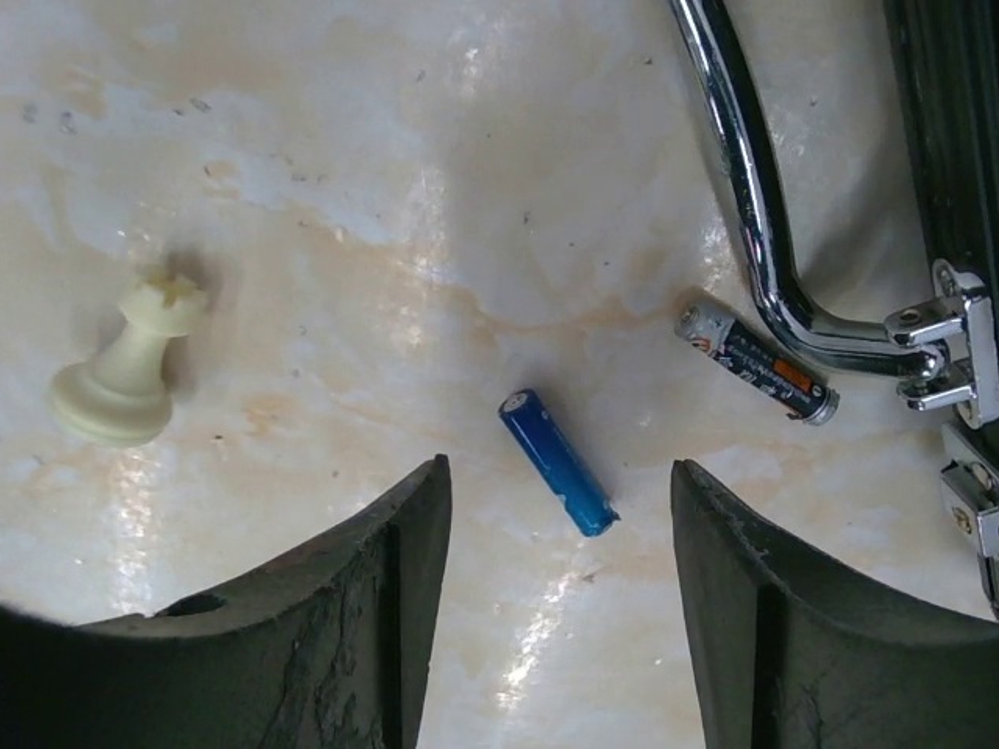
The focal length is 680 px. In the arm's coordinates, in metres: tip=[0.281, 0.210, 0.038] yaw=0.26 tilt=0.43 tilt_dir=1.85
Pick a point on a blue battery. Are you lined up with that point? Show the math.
Blue battery: pixel (558, 462)
Spot straight below the gripper: (561, 435)
Offset right in the picture ≈ -0.001 m
Offset up in the picture ≈ -0.007 m
Picture right, in the arm's axes = (cos(yaw), sin(yaw)) = (cos(0.26), sin(0.26)) = (0.966, 0.257)
Picture up, in the arm's axes = (-sin(yaw), cos(yaw)) = (-0.257, 0.966)
Move = offset right × picture right + offset up × picture up = -0.001 × (0.966, 0.257) + (-0.007) × (-0.257, 0.966) = (0.001, -0.007) m
Target = tip + move = (0.281, 0.210) + (0.001, -0.007) = (0.282, 0.203) m
Length of the move = √(0.001² + (-0.007)²) = 0.007 m
Lined up (within 0.02 m)? 0.007 < 0.02, so yes
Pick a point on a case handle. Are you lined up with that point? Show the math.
Case handle: pixel (743, 203)
Spot straight below the gripper: (561, 435)
Offset right in the picture ≈ 0.037 m
Offset up in the picture ≈ 0.056 m
Picture right, in the arm's axes = (cos(yaw), sin(yaw)) = (cos(0.26), sin(0.26)) = (0.966, 0.257)
Picture up, in the arm's axes = (-sin(yaw), cos(yaw)) = (-0.257, 0.966)
Move = offset right × picture right + offset up × picture up = 0.037 × (0.966, 0.257) + 0.056 × (-0.257, 0.966) = (0.021, 0.064) m
Target = tip + move = (0.281, 0.210) + (0.021, 0.064) = (0.302, 0.274) m
Length of the move = √(0.021² + 0.064²) = 0.067 m
Lined up (within 0.02 m)? 0.067 ≥ 0.02, so no
